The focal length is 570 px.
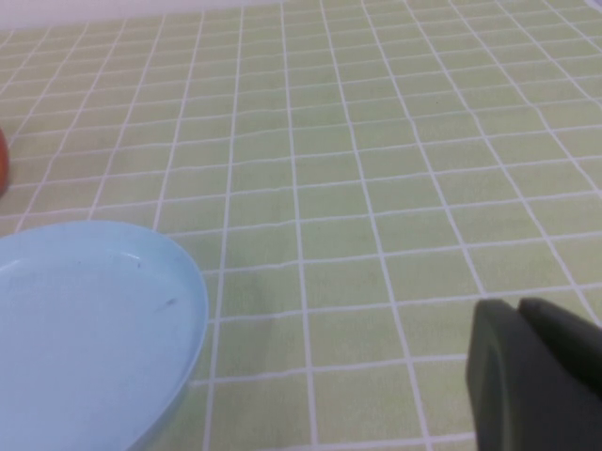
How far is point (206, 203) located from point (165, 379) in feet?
0.475

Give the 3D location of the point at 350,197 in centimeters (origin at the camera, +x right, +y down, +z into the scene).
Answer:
(3.5, -2.7, 38.7)

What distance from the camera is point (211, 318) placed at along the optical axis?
1.027ft

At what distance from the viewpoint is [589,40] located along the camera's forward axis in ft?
1.778

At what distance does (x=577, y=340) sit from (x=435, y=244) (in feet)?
0.827

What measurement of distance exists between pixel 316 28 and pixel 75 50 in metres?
0.261

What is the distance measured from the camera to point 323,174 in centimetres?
41.1

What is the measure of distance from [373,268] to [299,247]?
0.049 metres

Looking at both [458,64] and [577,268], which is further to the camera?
[458,64]

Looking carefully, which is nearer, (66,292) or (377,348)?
(377,348)

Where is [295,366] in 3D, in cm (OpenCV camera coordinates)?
(-0.2, 6.5, 28.5)

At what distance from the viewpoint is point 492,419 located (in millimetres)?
105

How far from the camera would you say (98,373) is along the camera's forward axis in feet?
0.954

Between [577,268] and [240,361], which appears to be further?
[577,268]

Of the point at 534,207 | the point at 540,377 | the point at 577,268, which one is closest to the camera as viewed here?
the point at 540,377

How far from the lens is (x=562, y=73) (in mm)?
498

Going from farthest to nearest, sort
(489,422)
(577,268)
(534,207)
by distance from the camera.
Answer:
(534,207) → (577,268) → (489,422)

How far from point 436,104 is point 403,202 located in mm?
136

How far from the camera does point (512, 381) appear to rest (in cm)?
8.4

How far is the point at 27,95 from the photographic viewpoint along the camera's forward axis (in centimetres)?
54.6

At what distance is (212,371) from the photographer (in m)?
0.286

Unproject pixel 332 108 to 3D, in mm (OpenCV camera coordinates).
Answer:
(28, -109, 483)

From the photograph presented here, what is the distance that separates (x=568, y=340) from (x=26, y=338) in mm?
292
